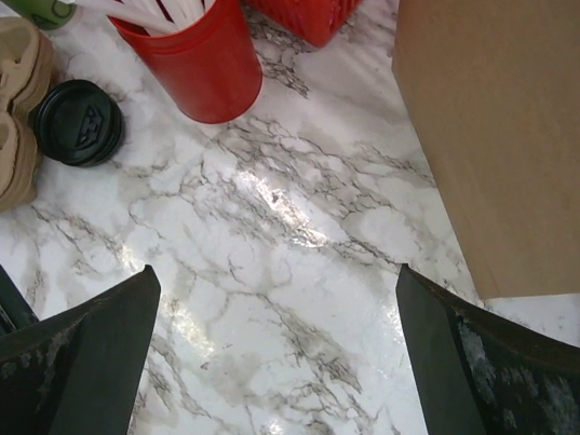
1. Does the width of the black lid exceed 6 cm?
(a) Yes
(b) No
a
